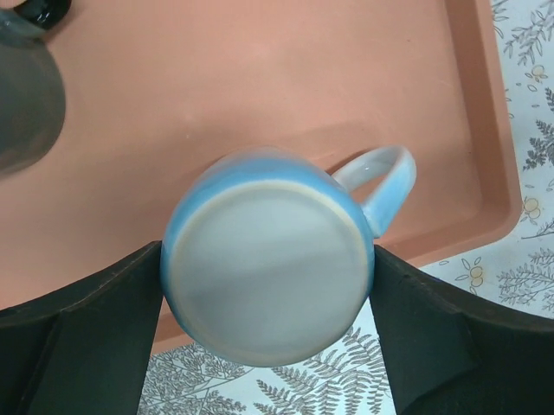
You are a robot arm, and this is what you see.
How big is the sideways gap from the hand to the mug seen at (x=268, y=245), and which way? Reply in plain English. The left/right gap between the gripper fingers and the mug seen at (x=268, y=245) measures 0.1 centimeters right.
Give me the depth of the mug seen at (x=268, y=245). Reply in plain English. The mug seen at (x=268, y=245) lies at roughly 11.4 centimeters from the camera.
